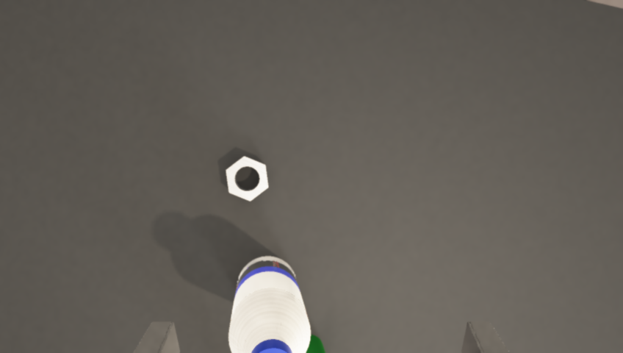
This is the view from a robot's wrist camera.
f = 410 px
### How far is the bottle seen at [268, 310] from the end of the gripper fingers? Roughly is fine.
Around 19 cm

### how far away is the surface at [189, 68] from the camera in this shot
Roughly is fine.
Around 41 cm

### Please estimate how far the nut seen at [242, 191] lies ahead of the gripper tips along its pointing axis. Roughly is fine.
Around 27 cm

### Along the gripper's axis, how far is the surface at [233, 238] ahead of the jaws? Roughly is fine.
Around 26 cm

